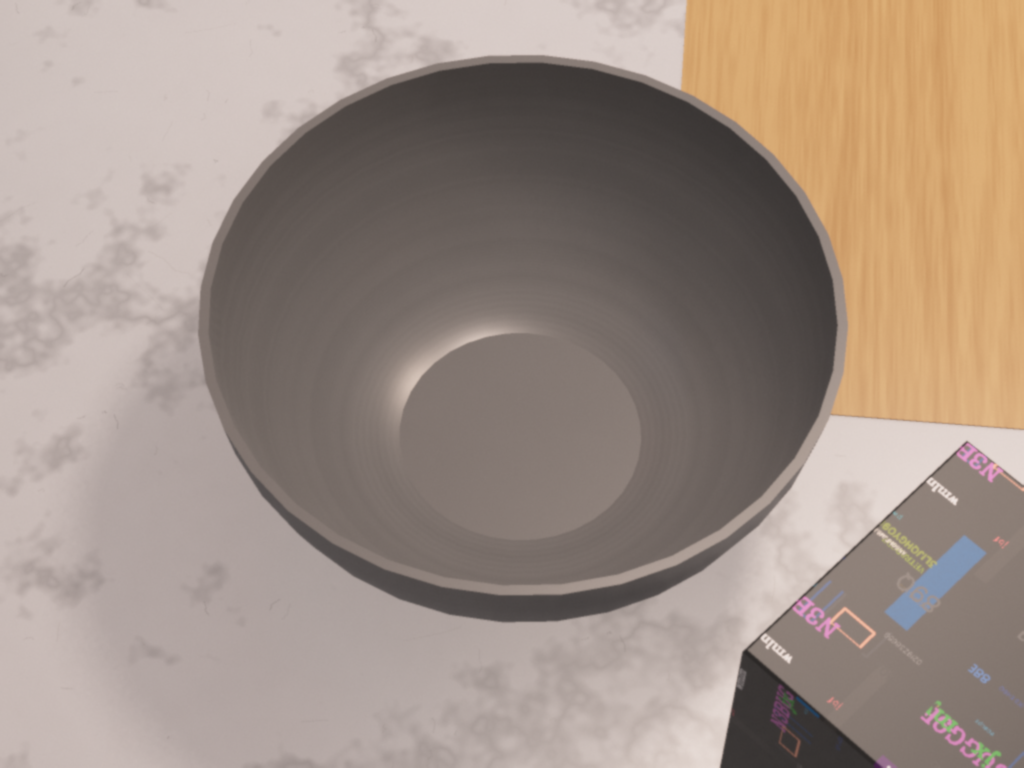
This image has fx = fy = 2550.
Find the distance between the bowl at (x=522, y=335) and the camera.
81.4 cm
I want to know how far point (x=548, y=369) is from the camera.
80.8 cm
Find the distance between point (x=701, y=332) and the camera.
79.9 cm
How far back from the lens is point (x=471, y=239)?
81.6 cm
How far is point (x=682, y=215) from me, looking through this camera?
79.9 cm
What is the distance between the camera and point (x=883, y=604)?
54.1 cm
